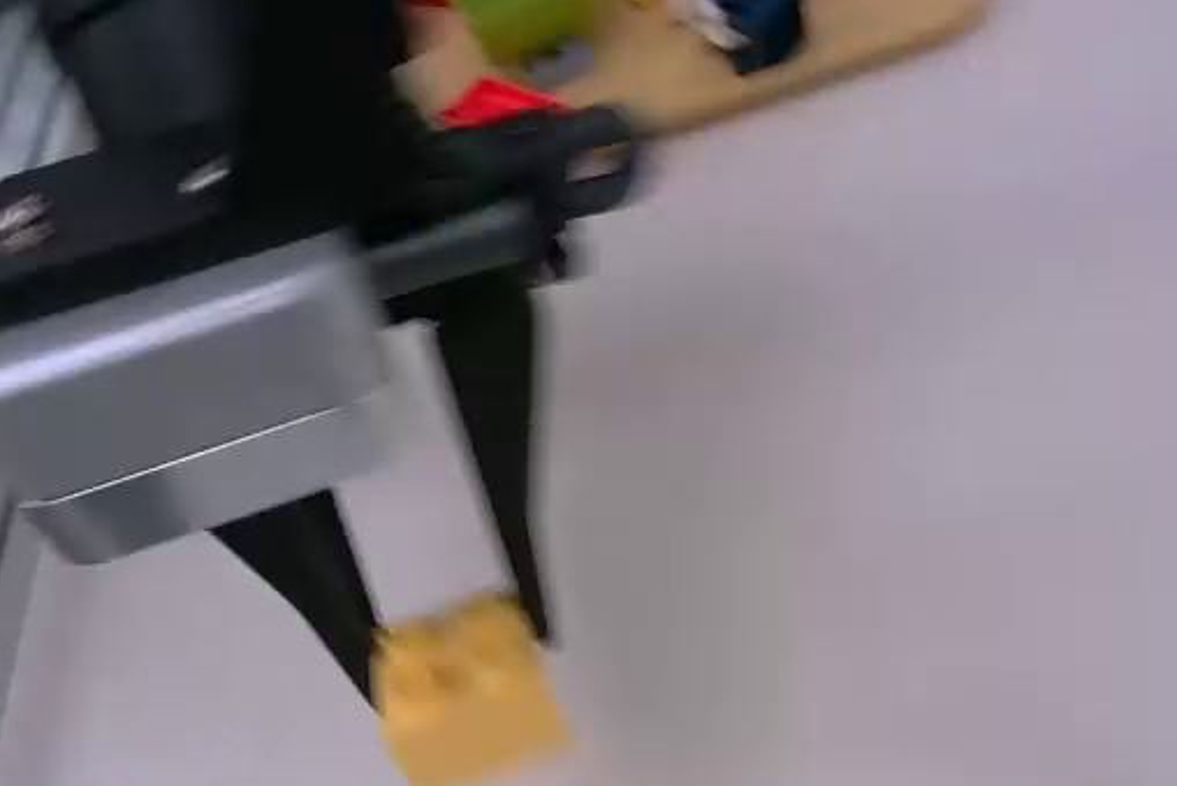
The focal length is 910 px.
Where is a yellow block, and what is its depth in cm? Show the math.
Position in the image: (469, 703)
Edge pixels: (383, 725), (540, 667)
Apparent span = sqrt((540 - 383)^2 + (725 - 667)^2) = 167 px
Real span: about 3.1 cm
Distance = focal length * real span / apparent span = 910 * 3.1 / 167 = 16.9 cm
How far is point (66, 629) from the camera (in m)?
0.386
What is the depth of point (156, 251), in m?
0.119
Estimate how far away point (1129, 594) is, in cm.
26.5
